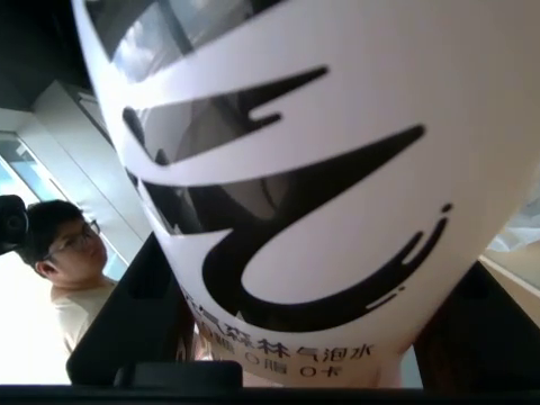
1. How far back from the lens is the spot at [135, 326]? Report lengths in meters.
around 0.074 meters
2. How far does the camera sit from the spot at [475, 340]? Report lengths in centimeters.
around 7.1 centimeters
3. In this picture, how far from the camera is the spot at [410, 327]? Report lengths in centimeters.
around 7.4 centimeters
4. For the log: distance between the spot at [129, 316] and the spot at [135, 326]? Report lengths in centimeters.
around 0.3 centimeters
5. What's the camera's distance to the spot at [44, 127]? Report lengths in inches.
around 123.8 inches
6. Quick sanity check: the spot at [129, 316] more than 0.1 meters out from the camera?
no
